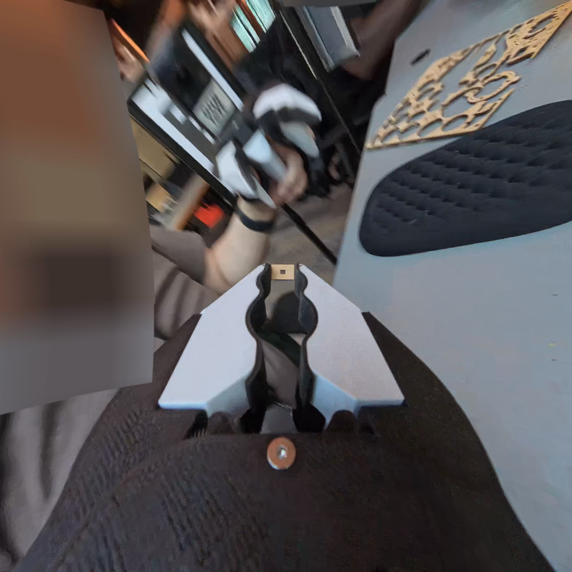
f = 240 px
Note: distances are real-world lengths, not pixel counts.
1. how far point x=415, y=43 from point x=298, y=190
20.8 inches
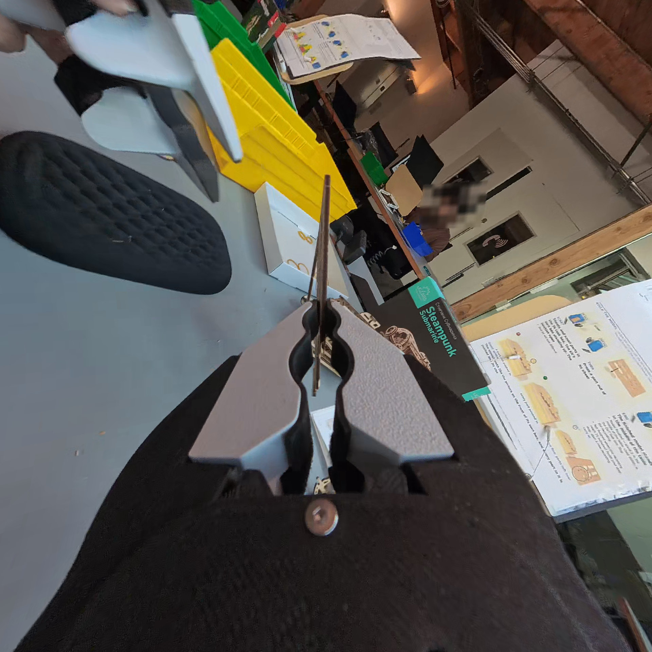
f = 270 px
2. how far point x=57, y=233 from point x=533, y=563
11.4 inches
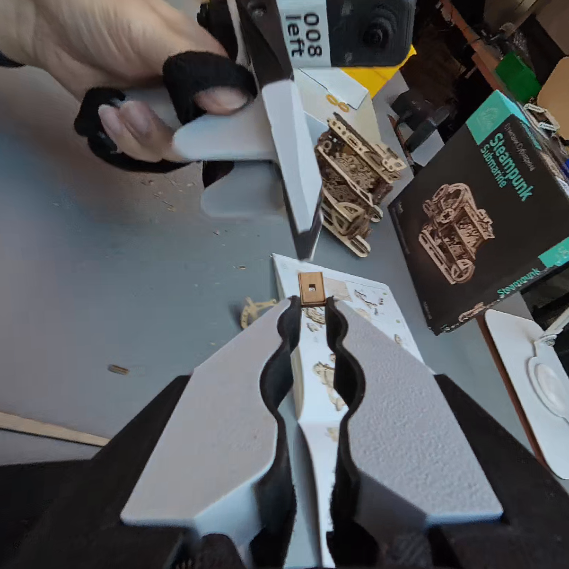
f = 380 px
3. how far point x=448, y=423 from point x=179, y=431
2.3 inches
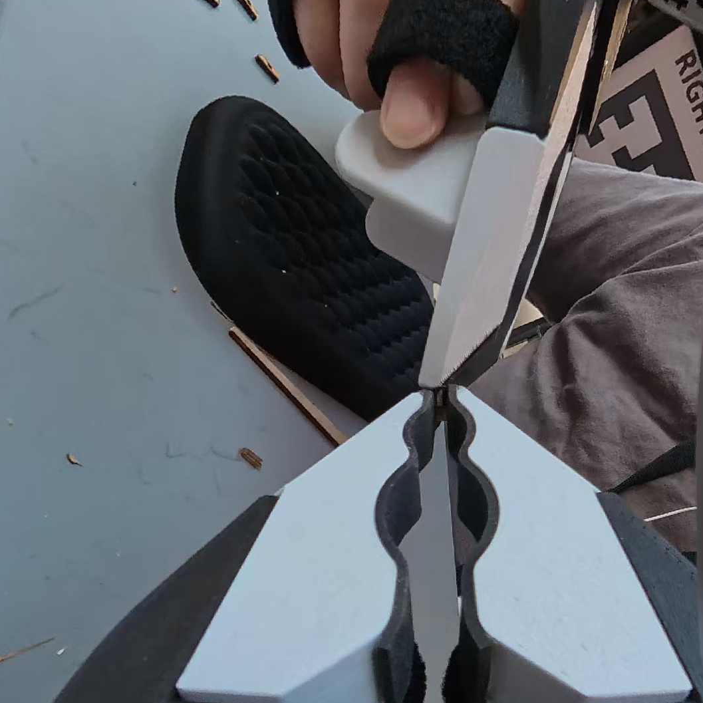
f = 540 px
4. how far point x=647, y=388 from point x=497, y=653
11.4 inches
